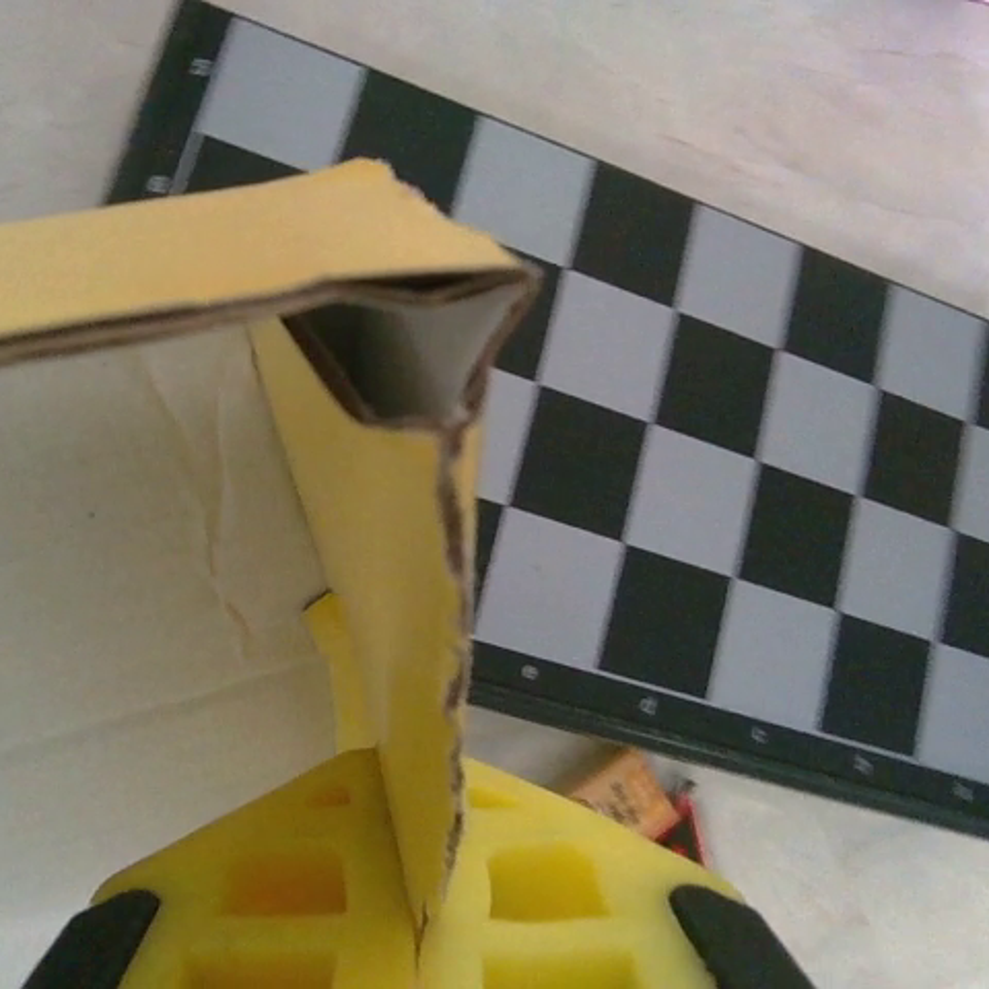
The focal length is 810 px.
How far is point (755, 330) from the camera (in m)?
0.269
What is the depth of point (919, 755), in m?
0.265
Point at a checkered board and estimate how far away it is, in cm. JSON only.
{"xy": [771, 472], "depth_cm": 26.4}
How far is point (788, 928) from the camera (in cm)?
29.1
